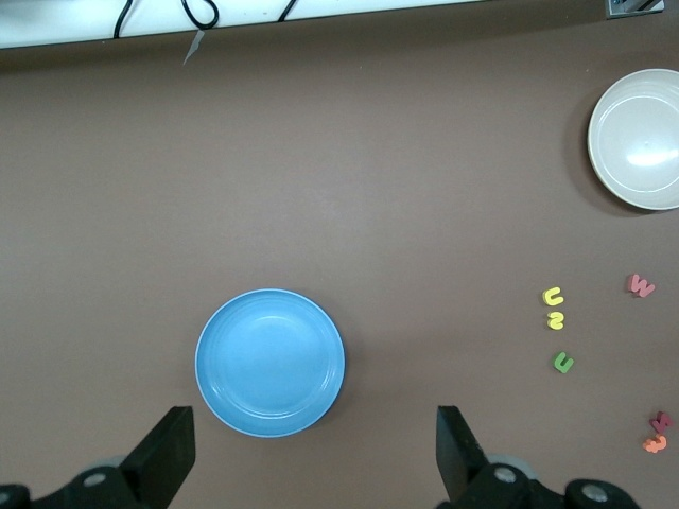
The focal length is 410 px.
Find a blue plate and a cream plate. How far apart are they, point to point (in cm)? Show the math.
Blue plate: pixel (271, 364), depth ~ 56.3 cm
Cream plate: pixel (637, 139), depth ~ 58.1 cm
Difference in the image plane ~ 60.6 cm
Depth difference = 58.1 - 56.3 = 1.8 cm
Distance = sqrt(difference in the image plane**2 + depth difference**2) = sqrt(60.6**2 + 1.8**2) = 60.6 cm
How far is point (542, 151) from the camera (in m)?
0.58
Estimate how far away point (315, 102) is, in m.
0.57
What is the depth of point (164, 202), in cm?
56.6
